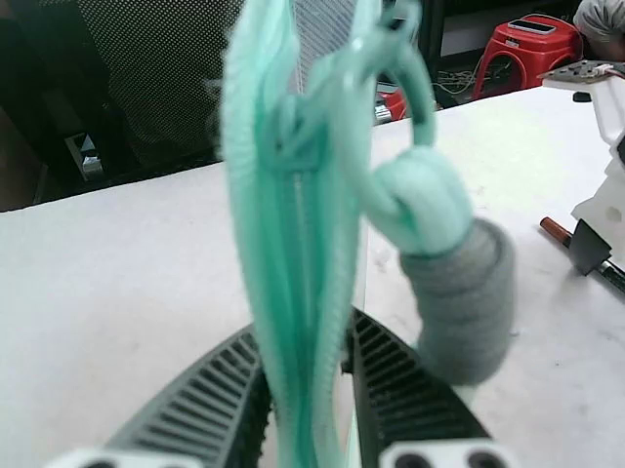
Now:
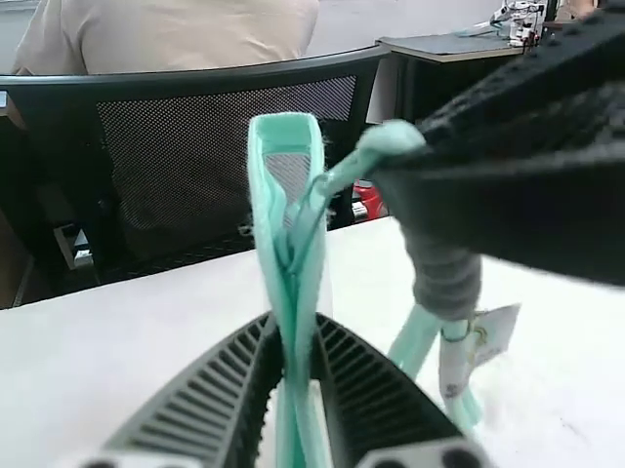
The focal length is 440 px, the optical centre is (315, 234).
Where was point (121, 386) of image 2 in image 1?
[126, 294]
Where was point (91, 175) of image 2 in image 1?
[88, 77]
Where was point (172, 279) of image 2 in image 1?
[177, 187]
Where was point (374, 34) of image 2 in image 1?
out of view
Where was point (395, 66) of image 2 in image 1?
out of view
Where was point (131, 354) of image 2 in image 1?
[136, 262]
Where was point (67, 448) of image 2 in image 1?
[73, 353]
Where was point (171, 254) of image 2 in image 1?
[178, 167]
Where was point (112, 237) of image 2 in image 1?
[116, 147]
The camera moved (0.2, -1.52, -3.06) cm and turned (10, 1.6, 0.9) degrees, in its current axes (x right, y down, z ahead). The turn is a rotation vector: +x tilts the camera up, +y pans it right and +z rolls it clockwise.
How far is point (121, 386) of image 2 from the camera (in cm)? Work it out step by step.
In image 1: (126, 294)
Lens distortion: small
Without the rotation = (126, 294) rotated by (-10, -1.6, -0.9) degrees = (105, 380)
Shift in x = 105 - 121 = -16 px
Pixels from centre = 105 - 315 = -210 px
Depth = (focal length · move right - pixels from centre · move ahead) / shift = (440 · 0.2 - (-210) · (-3.06)) / (-16) = (88 - 642.6) / (-16) = -554.6 / (-16) = 34.7 cm
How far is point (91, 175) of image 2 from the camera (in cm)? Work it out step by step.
In image 1: (88, 77)
Lens distortion: small
Without the rotation = (88, 77) rotated by (-10, -1.6, -0.9) degrees = (81, 161)
Shift in y = 161 - 175 = -14 px
Pixels from centre = 161 - 234 = -73 px
Depth = (focal length · move down - pixels from centre · move ahead) / shift = (440 · (-1.52) - (-73) · (-3.06)) / (-14) = (-668.8 - 223.38) / (-14) = -892.18 / (-14) = 63.7 cm
